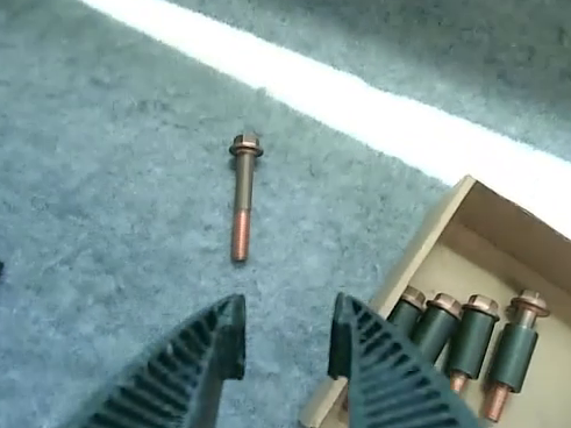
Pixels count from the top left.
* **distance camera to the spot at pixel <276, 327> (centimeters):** 28.8
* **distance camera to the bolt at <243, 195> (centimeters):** 30.1
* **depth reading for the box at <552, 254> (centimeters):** 28.6
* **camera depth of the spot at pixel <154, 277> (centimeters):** 29.1
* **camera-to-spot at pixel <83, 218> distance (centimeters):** 29.8
